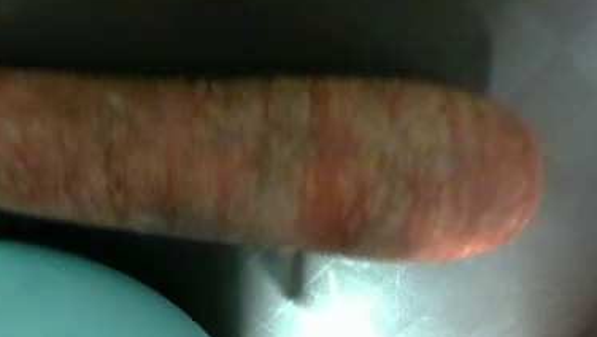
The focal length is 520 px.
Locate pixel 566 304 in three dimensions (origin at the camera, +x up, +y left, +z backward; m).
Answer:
(-0.029, -0.055, -0.112)

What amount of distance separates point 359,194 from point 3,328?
5.1 cm

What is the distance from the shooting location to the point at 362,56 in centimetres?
8.5

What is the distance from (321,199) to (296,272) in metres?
0.035

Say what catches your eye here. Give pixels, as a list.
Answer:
- orange carrot (132,153)

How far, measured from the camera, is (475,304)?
0.109 metres

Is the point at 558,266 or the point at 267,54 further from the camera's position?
the point at 558,266

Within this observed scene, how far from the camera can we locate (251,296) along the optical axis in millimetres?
102

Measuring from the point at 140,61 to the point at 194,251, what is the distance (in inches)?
1.44

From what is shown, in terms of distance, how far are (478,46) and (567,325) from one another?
0.216 feet

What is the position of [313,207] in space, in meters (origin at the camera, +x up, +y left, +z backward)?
(-0.005, -0.002, -0.070)

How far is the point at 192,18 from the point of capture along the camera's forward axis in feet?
0.261

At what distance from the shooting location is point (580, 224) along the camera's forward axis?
0.103 m

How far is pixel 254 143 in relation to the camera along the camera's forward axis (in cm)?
6.9

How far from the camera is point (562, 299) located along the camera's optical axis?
11.1cm

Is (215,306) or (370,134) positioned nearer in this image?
(370,134)

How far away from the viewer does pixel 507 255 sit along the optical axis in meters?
0.105

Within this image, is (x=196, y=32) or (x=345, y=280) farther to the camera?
(x=345, y=280)
